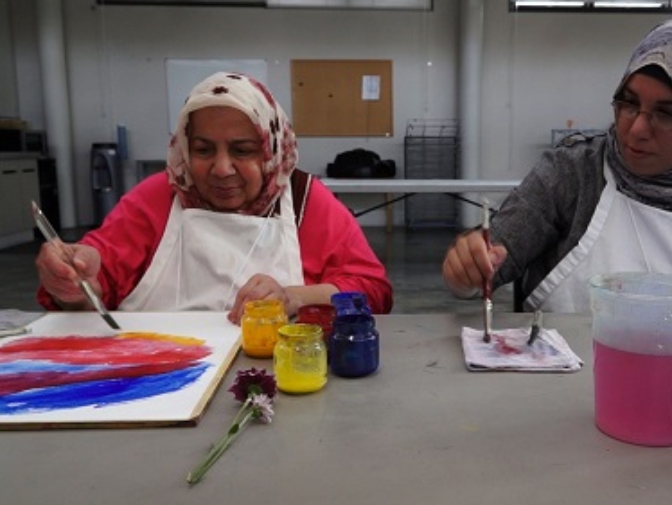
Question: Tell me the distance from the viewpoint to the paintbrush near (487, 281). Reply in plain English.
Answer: The paintbrush near (487, 281) appears at a camera distance of 1.18 m.

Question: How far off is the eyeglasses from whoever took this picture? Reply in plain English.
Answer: The range from the camera to the eyeglasses is 1.33 m.

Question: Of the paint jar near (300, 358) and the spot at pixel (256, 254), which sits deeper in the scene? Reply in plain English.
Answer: Of the paint jar near (300, 358) and the spot at pixel (256, 254), the more distant from the viewpoint is the spot at pixel (256, 254).

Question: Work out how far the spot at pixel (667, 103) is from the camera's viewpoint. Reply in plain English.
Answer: The camera is separated from the spot at pixel (667, 103) by 1.32 m.

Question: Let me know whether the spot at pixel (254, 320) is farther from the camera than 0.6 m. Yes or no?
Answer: yes

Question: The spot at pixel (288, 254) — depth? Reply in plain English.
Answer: In camera coordinates, the spot at pixel (288, 254) has a depth of 1.47 m.

